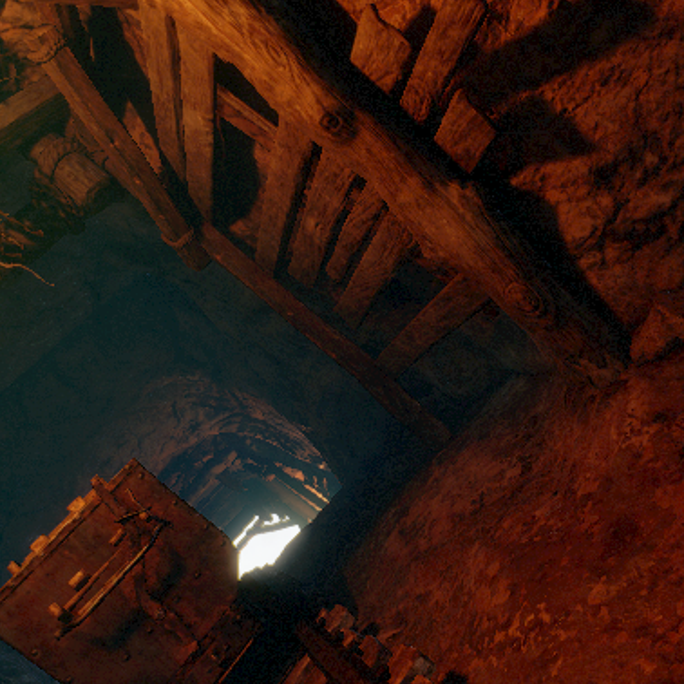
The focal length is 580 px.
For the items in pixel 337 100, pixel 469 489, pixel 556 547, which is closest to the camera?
pixel 556 547

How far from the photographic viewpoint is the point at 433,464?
4.53 metres

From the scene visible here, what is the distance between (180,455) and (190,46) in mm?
10861

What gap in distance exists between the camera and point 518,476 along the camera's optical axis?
3353 millimetres

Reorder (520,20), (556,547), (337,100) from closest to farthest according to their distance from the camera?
(556,547) < (520,20) < (337,100)

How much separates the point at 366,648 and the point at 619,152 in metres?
2.49

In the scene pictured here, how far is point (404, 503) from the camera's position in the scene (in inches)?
174

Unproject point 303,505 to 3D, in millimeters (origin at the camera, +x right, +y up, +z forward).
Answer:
(-943, -4389, 15458)

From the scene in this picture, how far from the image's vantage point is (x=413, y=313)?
5590 millimetres

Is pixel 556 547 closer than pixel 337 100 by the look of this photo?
Yes

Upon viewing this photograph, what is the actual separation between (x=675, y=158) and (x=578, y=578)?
180 centimetres

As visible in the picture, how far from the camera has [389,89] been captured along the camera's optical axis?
267cm

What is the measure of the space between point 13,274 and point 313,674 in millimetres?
3995

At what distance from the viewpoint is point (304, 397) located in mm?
8505

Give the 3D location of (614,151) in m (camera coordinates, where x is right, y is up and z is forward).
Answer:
(1.21, 0.84, 2.47)

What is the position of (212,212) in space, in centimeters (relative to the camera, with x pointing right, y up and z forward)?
(-102, 105, 507)

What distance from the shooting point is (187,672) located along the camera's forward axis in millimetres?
3103

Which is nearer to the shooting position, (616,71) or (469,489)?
(616,71)

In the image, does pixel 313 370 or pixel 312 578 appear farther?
pixel 313 370

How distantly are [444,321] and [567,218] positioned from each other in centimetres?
128

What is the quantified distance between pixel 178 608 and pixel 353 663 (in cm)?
114

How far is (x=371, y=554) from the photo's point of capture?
4.34 m

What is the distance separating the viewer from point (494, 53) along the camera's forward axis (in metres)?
2.47
